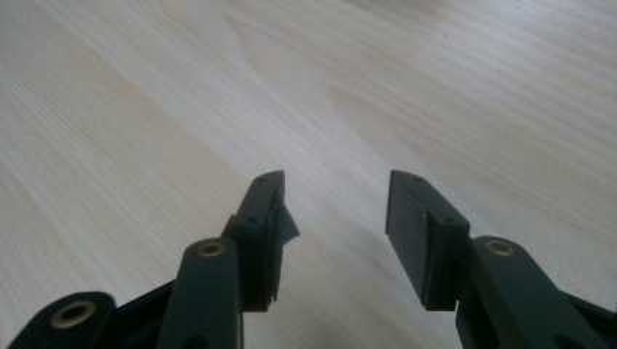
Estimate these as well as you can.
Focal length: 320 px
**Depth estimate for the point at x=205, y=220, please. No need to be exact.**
0.15m

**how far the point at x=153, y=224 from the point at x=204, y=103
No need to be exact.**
0.07m

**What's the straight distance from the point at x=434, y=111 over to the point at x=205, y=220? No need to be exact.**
0.12m

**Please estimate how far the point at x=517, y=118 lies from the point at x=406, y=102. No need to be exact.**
0.05m

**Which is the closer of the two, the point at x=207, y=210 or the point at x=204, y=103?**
The point at x=207, y=210

